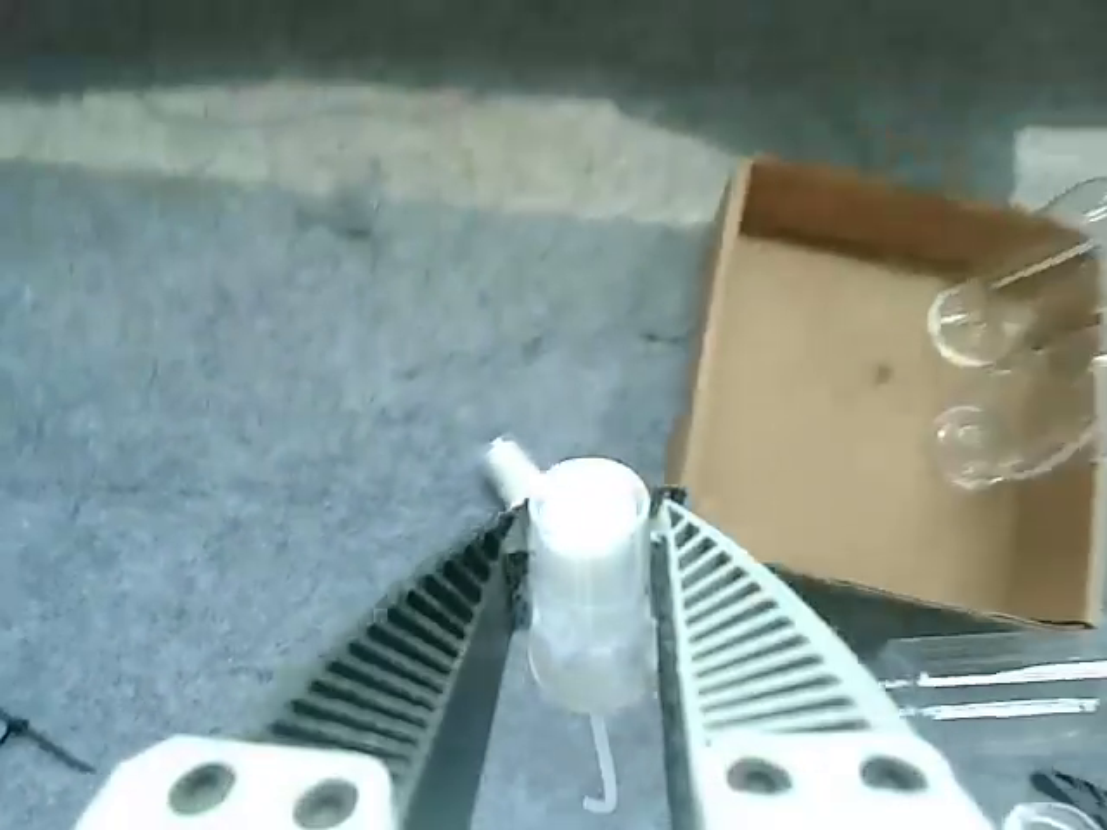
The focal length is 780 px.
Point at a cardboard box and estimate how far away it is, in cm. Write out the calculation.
Pixel: (801, 450)
Opposite edges: (872, 588), (953, 200)
Apparent size = √((953 − 872)² + (588 − 200)²) = 396 px
Physical size ≈ 15.6 cm
Distance = focal length × physical size ÷ apparent size = 780 × 15.6 ÷ 396 = 30.7 cm
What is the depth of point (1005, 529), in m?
0.317
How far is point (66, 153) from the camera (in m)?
0.340
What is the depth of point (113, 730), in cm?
28.6
